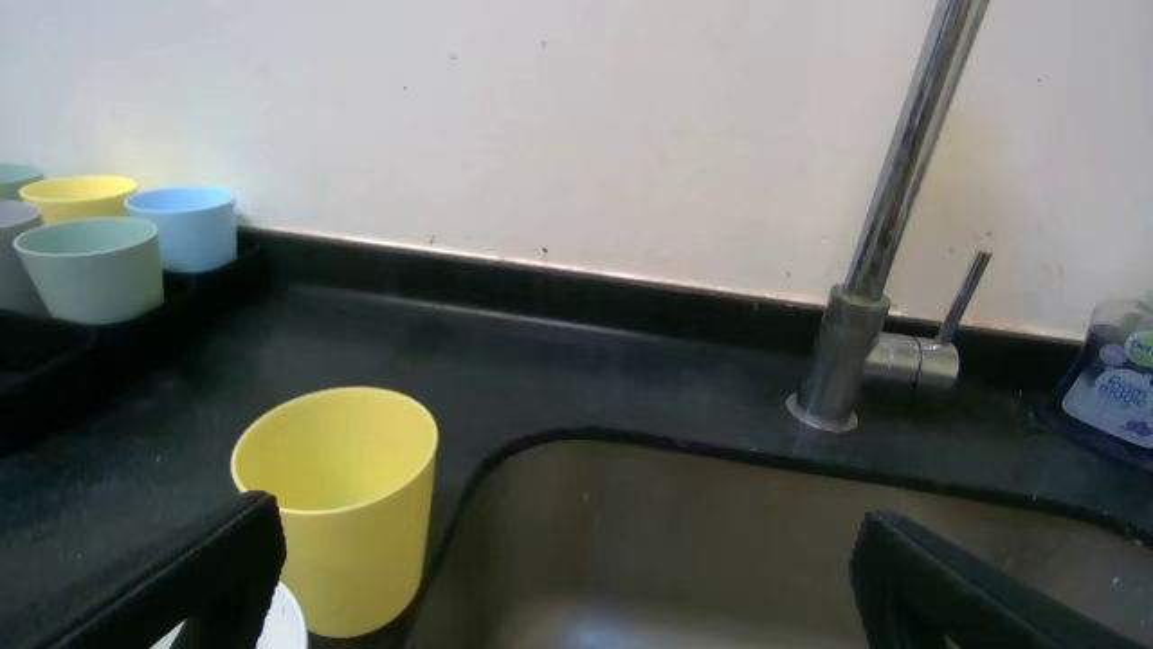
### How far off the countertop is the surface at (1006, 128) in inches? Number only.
7.4

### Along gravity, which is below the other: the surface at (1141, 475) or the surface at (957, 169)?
surface at (1141, 475)

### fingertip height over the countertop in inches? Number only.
6.5

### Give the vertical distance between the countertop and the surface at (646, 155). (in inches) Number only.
5.6

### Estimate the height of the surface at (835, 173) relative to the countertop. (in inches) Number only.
5.7

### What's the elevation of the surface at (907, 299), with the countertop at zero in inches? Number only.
2.1

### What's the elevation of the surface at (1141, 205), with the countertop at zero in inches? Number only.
5.8

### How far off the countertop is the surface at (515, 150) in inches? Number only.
5.3

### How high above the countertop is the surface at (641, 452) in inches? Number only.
0.0

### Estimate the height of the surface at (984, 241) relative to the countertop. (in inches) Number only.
4.3

